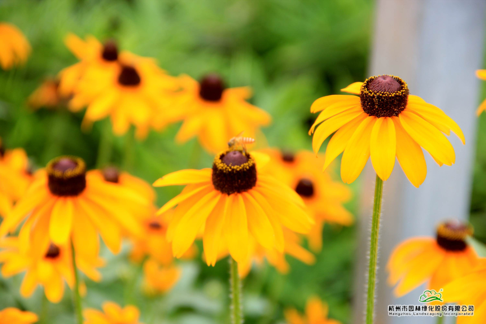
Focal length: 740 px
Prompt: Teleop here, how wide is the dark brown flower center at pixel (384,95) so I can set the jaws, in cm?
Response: 2.0 centimeters.

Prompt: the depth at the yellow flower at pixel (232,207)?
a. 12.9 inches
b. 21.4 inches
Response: a. 12.9 inches

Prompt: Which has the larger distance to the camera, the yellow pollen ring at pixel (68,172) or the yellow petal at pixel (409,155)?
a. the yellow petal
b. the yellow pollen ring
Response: b. the yellow pollen ring

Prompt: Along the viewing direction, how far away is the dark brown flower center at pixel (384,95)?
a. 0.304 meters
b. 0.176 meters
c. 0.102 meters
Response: a. 0.304 meters

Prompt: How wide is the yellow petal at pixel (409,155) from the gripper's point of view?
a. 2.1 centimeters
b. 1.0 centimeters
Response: b. 1.0 centimeters

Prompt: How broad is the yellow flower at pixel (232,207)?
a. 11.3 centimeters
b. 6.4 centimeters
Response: b. 6.4 centimeters

